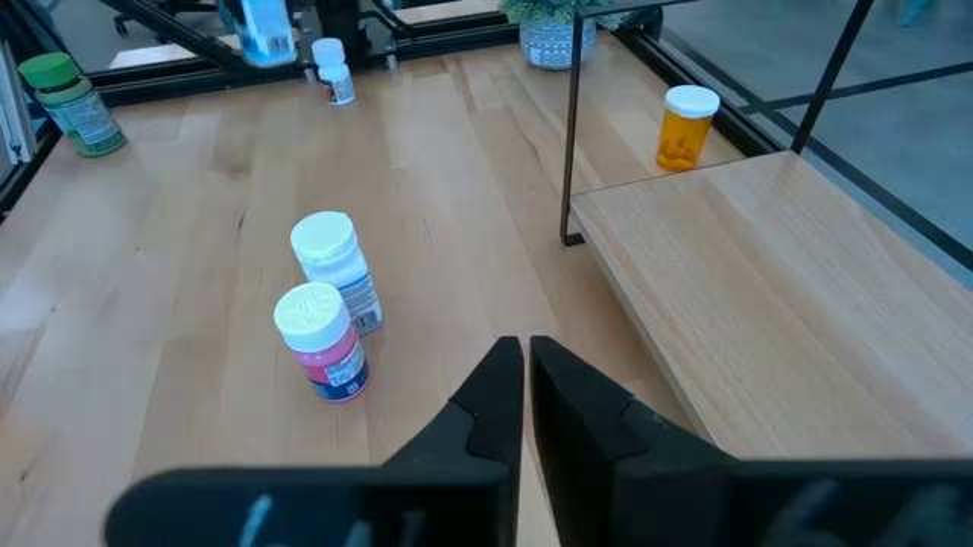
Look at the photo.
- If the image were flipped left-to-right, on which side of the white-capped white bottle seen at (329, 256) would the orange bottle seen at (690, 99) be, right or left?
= left
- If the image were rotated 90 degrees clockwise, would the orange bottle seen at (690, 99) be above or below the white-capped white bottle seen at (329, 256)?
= below
